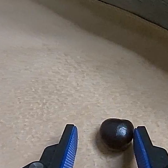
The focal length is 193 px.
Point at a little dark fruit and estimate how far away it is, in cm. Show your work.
Location: (116, 134)
Opposite edges: (114, 149), (118, 118)
Size in the image = sqrt((118 - 114)^2 + (149 - 118)^2) = 31 px
Actual size: about 2.1 cm
Depth = focal length * actual size / size in the image = 193 * 2.1 / 31 = 13.1 cm
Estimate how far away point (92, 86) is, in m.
0.154
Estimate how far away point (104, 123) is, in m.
0.127
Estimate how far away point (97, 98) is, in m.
0.148
